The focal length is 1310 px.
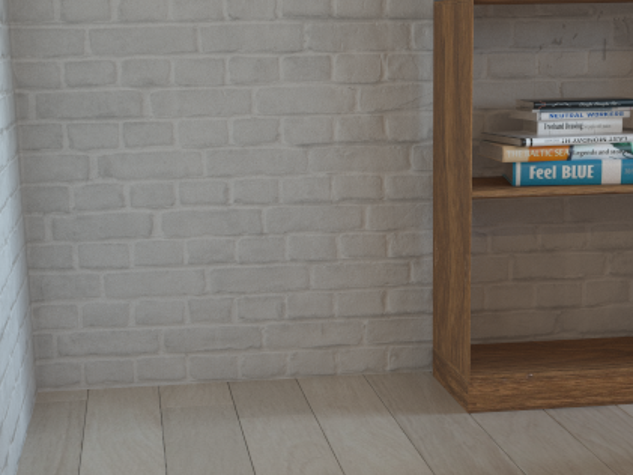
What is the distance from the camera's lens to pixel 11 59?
3132 mm

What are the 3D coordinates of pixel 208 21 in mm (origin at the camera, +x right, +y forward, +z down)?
(-259, 3214, -510)

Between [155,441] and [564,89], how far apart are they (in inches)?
54.1

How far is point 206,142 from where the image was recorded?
3252 millimetres

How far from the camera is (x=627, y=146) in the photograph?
10.0ft

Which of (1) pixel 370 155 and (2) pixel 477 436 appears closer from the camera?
(2) pixel 477 436

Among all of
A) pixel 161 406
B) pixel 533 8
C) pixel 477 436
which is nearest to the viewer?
pixel 477 436

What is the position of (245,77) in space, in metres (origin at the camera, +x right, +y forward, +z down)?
(-0.17, 3.24, -0.38)

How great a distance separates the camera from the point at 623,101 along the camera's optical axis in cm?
308

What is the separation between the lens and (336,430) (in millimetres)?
2890

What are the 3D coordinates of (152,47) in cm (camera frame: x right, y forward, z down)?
(-39, 321, -45)

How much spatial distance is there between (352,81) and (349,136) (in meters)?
0.13

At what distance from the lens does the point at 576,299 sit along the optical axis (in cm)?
344

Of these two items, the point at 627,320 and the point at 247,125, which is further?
the point at 627,320

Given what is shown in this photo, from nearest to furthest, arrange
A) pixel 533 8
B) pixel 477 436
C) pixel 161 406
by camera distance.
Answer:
pixel 477 436 < pixel 161 406 < pixel 533 8

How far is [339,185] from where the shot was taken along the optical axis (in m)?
3.31

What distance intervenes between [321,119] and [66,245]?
70 cm

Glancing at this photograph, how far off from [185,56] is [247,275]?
55 cm

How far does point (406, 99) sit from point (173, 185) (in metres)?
0.61

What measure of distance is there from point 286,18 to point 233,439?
105 centimetres

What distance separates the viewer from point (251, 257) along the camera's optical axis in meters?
3.31

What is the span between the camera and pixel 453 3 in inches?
120

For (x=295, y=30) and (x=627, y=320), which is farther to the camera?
(x=627, y=320)
